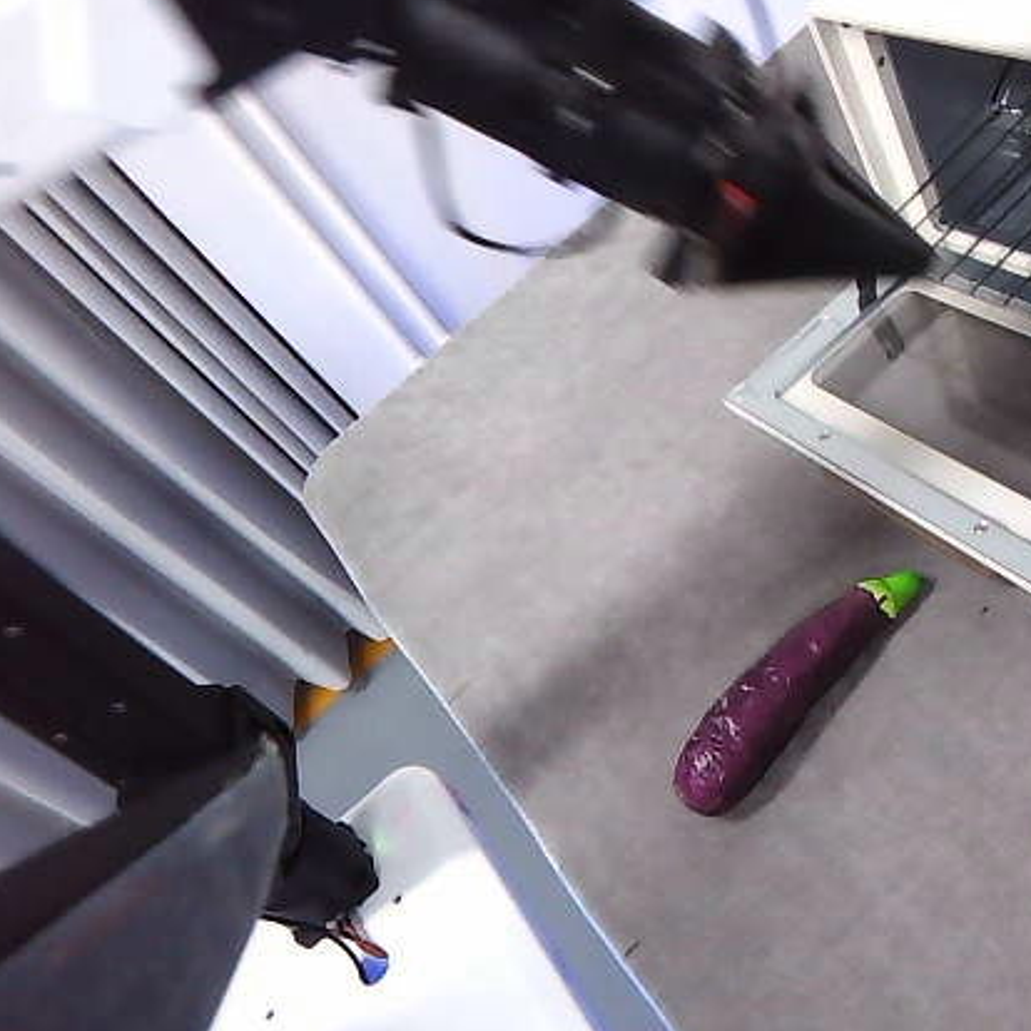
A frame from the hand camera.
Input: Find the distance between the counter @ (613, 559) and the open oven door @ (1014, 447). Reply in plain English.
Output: About 25.4 cm, straight-line.
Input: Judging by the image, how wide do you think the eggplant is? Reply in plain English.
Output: My estimate is 3.5 cm.
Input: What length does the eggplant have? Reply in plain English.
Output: around 15.9 cm
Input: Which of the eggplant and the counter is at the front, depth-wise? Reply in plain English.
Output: I'd say the eggplant.
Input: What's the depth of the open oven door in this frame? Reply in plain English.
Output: Roughly 63.0 cm from the viewpoint.
